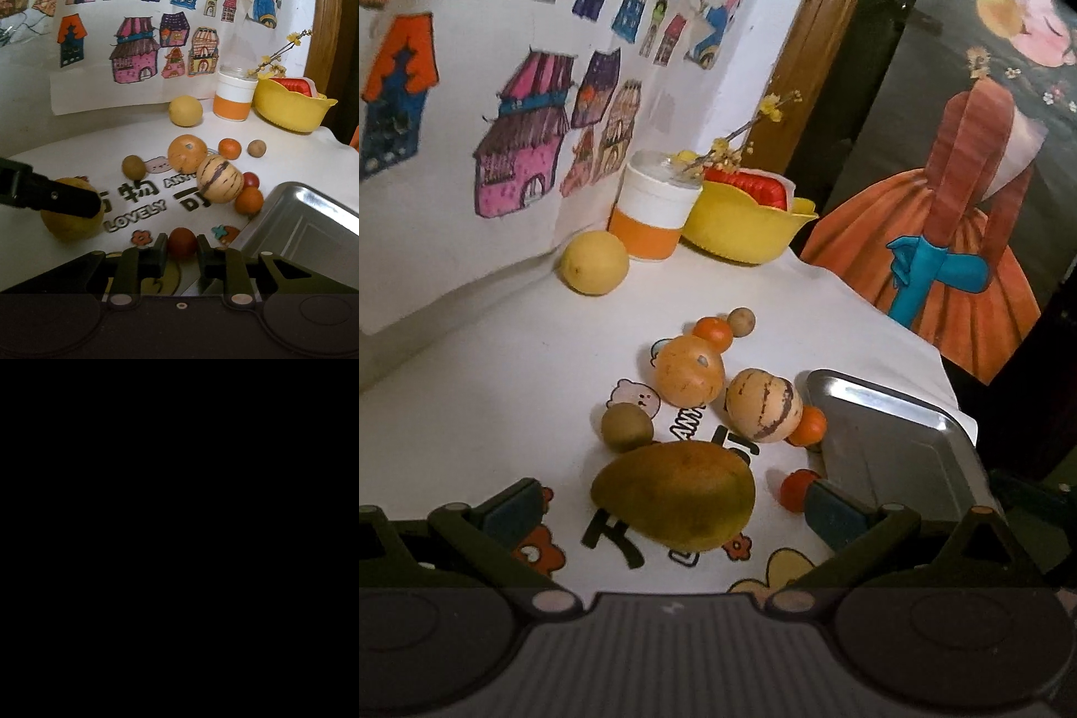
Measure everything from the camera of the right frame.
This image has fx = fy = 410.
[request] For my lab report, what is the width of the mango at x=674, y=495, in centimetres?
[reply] Just about 6.6 cm.
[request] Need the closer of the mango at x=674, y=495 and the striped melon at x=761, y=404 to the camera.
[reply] The mango is nearer the lens.
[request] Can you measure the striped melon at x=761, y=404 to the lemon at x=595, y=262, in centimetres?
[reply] It comes to 17.6 cm.
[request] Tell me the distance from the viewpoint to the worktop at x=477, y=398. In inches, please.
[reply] Roughly 8.7 in from the viewpoint.
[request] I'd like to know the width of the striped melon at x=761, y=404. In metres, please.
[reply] 0.052 m or so.
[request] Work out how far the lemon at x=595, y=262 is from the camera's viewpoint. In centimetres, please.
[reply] I'd say 31.9 cm.
